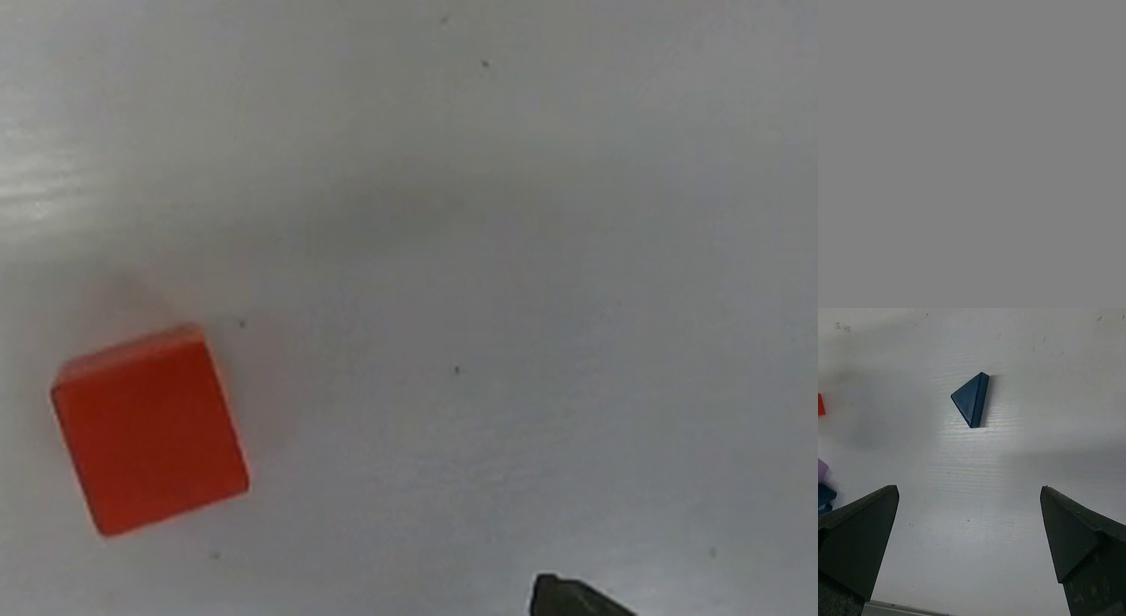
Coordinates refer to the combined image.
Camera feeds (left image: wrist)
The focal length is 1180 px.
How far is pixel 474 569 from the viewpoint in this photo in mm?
257

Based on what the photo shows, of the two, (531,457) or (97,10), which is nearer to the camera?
(97,10)

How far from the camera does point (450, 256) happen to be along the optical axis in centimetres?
24.8

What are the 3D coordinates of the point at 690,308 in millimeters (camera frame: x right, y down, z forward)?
(59, 1, 261)

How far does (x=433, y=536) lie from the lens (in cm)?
25.4

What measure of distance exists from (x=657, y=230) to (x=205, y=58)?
0.099 meters

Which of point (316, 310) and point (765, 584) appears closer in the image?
point (316, 310)

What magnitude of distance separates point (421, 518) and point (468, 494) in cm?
1.2

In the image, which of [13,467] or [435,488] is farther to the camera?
[435,488]

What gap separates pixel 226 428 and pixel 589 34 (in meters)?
0.108

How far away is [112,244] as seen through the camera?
0.761 ft

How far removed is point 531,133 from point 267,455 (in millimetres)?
84

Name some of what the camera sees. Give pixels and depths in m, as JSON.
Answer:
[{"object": "red cube", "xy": [148, 428], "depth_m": 0.208}]

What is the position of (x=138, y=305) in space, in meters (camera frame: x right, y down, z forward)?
(-0.054, -0.001, 0.234)

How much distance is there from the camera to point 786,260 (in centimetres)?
26.4

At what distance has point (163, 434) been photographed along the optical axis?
0.209 metres

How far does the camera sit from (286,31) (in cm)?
23.6

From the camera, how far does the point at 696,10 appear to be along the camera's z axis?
25.4 centimetres
